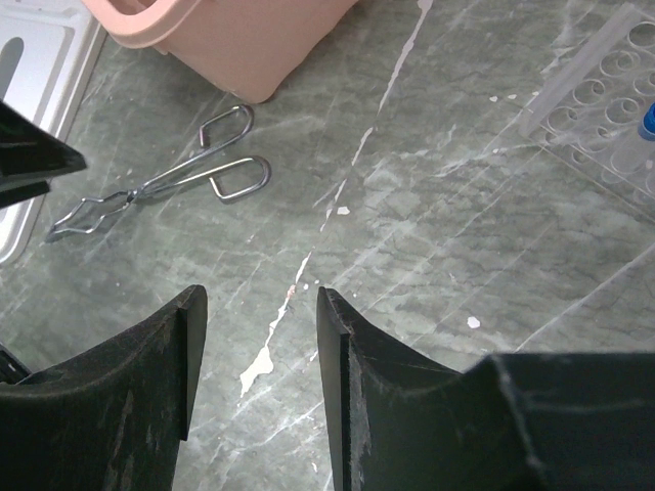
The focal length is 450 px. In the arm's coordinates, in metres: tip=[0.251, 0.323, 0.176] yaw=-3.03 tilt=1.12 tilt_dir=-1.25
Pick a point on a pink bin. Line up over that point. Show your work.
Pink bin: at (244, 40)
Spot straight below the gripper: (369, 318)
Offset right in the image ≈ -0.052 m
Offset up in the image ≈ 0.166 m
Image right, in the arm's axes = (cos(yaw), sin(yaw)) = (cos(-3.03), sin(-3.03)) = (-0.994, -0.111)
Image up, in the arm's axes = (-sin(yaw), cos(yaw)) = (0.111, -0.994)
Move = offset right × image right + offset up × image up = -0.052 × (-0.994, -0.111) + 0.166 × (0.111, -0.994) = (0.070, -0.159) m
New position = tip + move = (0.251, 0.323) + (0.070, -0.159) = (0.321, 0.164) m
Length of the move = √(0.070² + (-0.159)²) = 0.174 m
Lined up before moving (within 0.02 m)? 0.174 ≥ 0.02, so no
